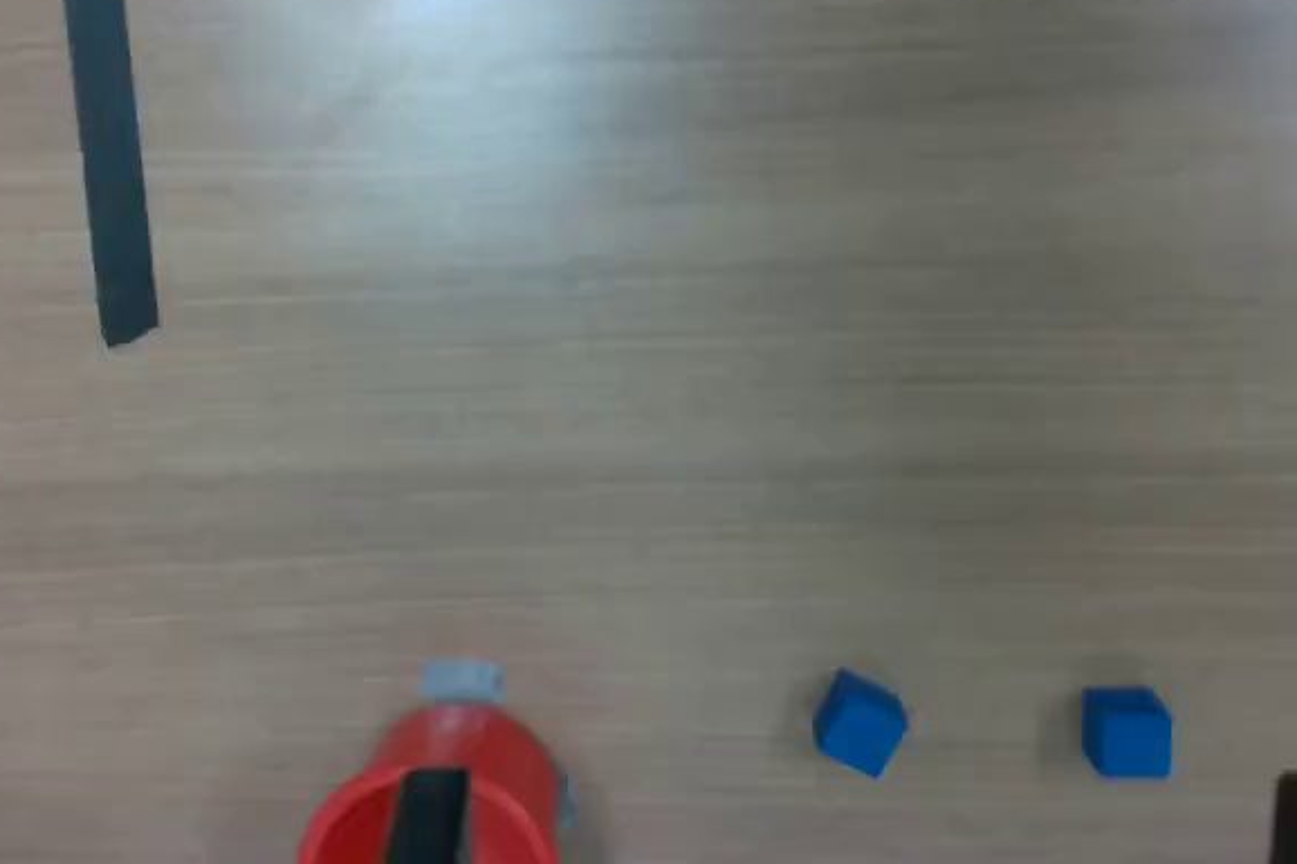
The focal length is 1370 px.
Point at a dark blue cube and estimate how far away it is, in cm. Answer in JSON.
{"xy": [860, 723], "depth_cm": 51.2}
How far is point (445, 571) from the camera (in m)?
0.545
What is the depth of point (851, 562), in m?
0.532
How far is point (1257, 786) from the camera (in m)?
0.533
